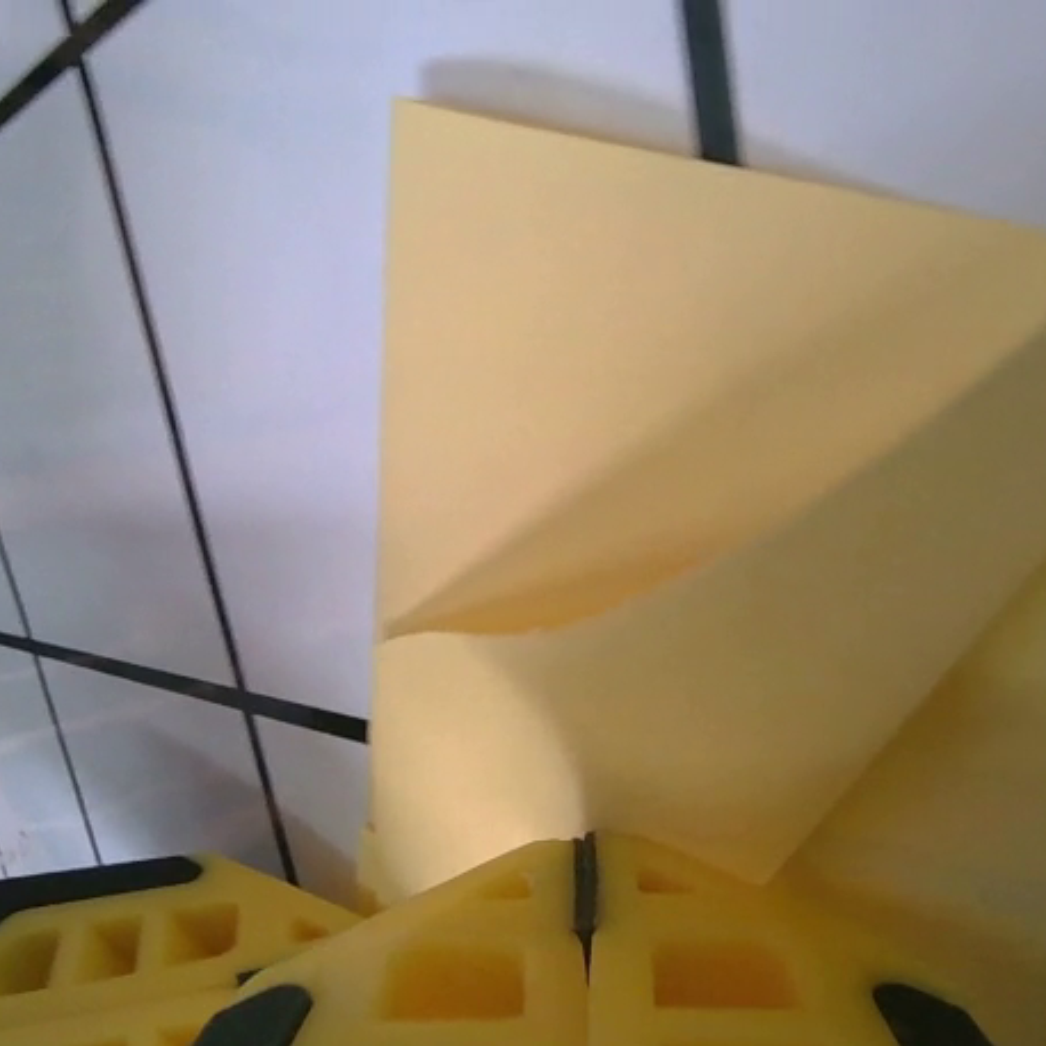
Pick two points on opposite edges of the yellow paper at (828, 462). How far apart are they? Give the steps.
Real size: about 5.3 cm
Edge pixels: (812, 826), (841, 189)
Apparent size = sqrt((841 - 812)^2 + (826 - 189)^2) = 638 px
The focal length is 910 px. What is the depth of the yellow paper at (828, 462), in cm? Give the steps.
Depth = focal length * real size / apparent size = 910 * 5.3 / 638 = 7.6 cm
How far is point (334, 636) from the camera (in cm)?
12.5
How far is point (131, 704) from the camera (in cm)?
18.2
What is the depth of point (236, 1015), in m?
0.061
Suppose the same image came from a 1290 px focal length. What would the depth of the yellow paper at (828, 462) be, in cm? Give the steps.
Depth = focal length * real size / apparent size = 1290 * 5.3 / 638 = 10.7 cm
